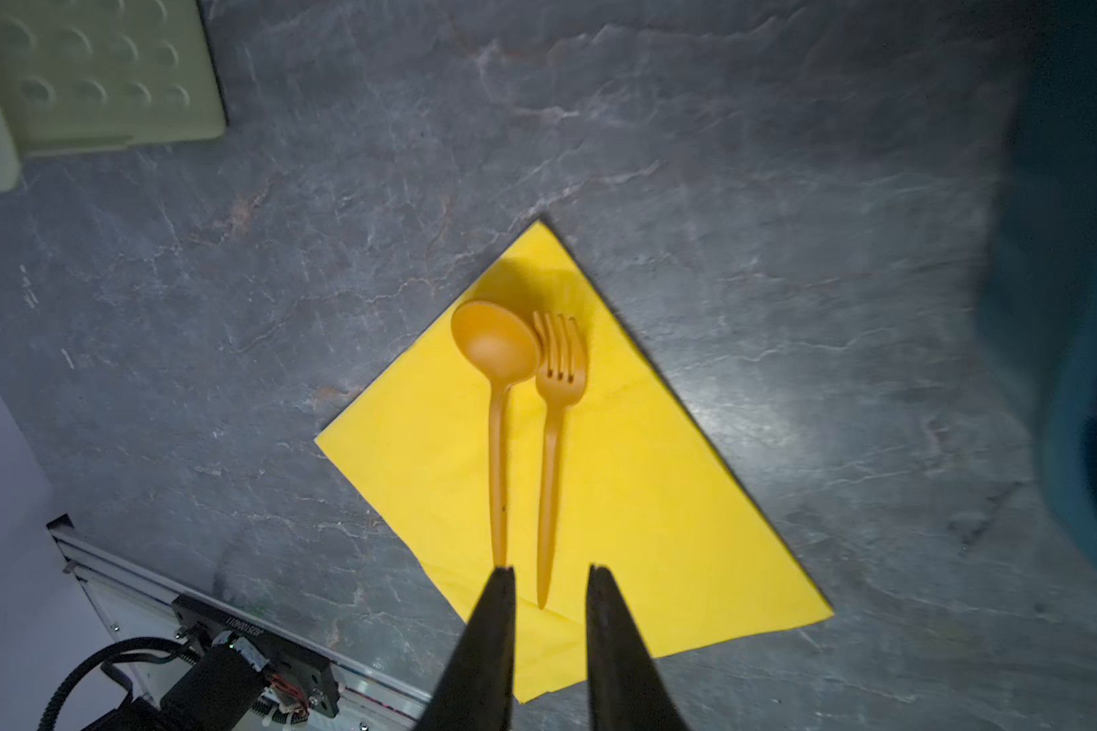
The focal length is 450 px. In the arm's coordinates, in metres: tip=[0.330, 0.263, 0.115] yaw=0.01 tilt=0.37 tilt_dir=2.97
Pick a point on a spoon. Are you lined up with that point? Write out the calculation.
Spoon: at (495, 337)
Going straight down, the gripper lands at: (635, 369)
Error right in the picture: about -0.056 m
Error up in the picture: about 0.012 m
Picture right, in the arm's axes = (cos(yaw), sin(yaw)) = (cos(0.01), sin(0.01)) = (1.000, 0.010)
Picture up, in the arm's axes = (-sin(yaw), cos(yaw)) = (-0.010, 1.000)
Move = error right * picture right + error up * picture up = -0.056 * (1.000, 0.010) + 0.012 * (-0.010, 1.000) = (-0.056, 0.011) m
Goal = tip + move = (0.330, 0.263) + (-0.056, 0.011) = (0.274, 0.274) m
Length of the move = sqrt((-0.056)^2 + 0.011^2) = 0.057 m
Lined up (within 0.02 m)? 0.057 >= 0.02, so no
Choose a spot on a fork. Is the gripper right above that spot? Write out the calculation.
Fork: at (561, 373)
Going straight down, the gripper lands at: (635, 369)
Error right in the picture: about -0.029 m
Error up in the picture: about -0.004 m
Picture right, in the arm's axes = (cos(yaw), sin(yaw)) = (cos(0.01), sin(0.01)) = (1.000, 0.010)
Picture up, in the arm's axes = (-sin(yaw), cos(yaw)) = (-0.010, 1.000)
Move = error right * picture right + error up * picture up = -0.029 * (1.000, 0.010) + (-0.004) * (-0.010, 1.000) = (-0.029, -0.004) m
Goal = tip + move = (0.330, 0.263) + (-0.029, -0.004) = (0.301, 0.259) m
Length of the move = sqrt((-0.029)^2 + (-0.004)^2) = 0.029 m
Lined up (within 0.02 m)? 0.029 >= 0.02, so no
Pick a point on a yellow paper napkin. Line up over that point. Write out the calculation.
Yellow paper napkin: at (659, 517)
Going straight down, the gripper lands at: (635, 369)
Error right in the picture: about 0.016 m
Error up in the picture: about -0.069 m
Picture right, in the arm's axes = (cos(yaw), sin(yaw)) = (cos(0.01), sin(0.01)) = (1.000, 0.010)
Picture up, in the arm's axes = (-sin(yaw), cos(yaw)) = (-0.010, 1.000)
Move = error right * picture right + error up * picture up = 0.016 * (1.000, 0.010) + (-0.069) * (-0.010, 1.000) = (0.017, -0.069) m
Goal = tip + move = (0.330, 0.263) + (0.017, -0.069) = (0.347, 0.194) m
Length of the move = sqrt(0.017^2 + (-0.069)^2) = 0.071 m
Lined up before moving (within 0.02 m)? 0.071 >= 0.02, so no
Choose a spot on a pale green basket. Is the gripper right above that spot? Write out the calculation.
Pale green basket: at (55, 47)
Going straight down, the gripper lands at: (635, 369)
Error right in the picture: about -0.192 m
Error up in the picture: about 0.108 m
Picture right, in the arm's axes = (cos(yaw), sin(yaw)) = (cos(0.01), sin(0.01)) = (1.000, 0.010)
Picture up, in the arm's axes = (-sin(yaw), cos(yaw)) = (-0.010, 1.000)
Move = error right * picture right + error up * picture up = -0.192 * (1.000, 0.010) + 0.108 * (-0.010, 1.000) = (-0.193, 0.106) m
Goal = tip + move = (0.330, 0.263) + (-0.193, 0.106) = (0.137, 0.369) m
Length of the move = sqrt((-0.193)^2 + 0.106^2) = 0.220 m
Lined up (within 0.02 m)? 0.220 >= 0.02, so no
